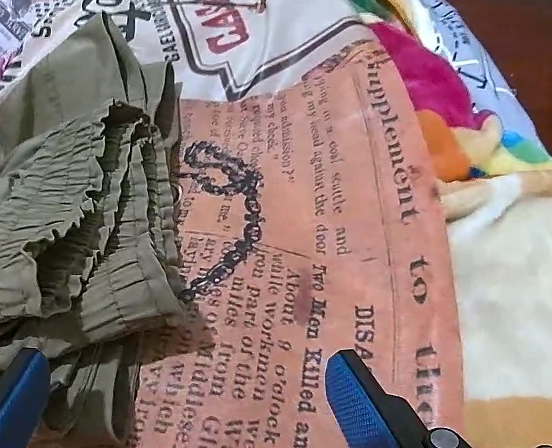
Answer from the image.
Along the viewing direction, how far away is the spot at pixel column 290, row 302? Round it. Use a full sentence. By my estimate, the spot at pixel column 290, row 302 is 0.19 m from the camera.
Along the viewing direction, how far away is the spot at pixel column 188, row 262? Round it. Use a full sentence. By my estimate, the spot at pixel column 188, row 262 is 0.19 m from the camera.
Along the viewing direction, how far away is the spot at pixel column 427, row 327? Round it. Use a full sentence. By my estimate, the spot at pixel column 427, row 327 is 0.18 m from the camera.
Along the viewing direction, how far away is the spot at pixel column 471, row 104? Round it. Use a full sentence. By my estimate, the spot at pixel column 471, row 104 is 0.26 m from the camera.
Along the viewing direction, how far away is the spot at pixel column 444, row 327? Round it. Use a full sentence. By my estimate, the spot at pixel column 444, row 327 is 0.17 m from the camera.
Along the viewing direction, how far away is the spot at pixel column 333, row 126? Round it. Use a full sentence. By my estimate, the spot at pixel column 333, row 126 is 0.27 m from the camera.
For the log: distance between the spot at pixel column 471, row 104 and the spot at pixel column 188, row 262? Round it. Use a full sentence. Measured point to point, the spot at pixel column 471, row 104 and the spot at pixel column 188, row 262 are 0.22 m apart.
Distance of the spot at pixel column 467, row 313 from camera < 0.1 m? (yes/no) No.
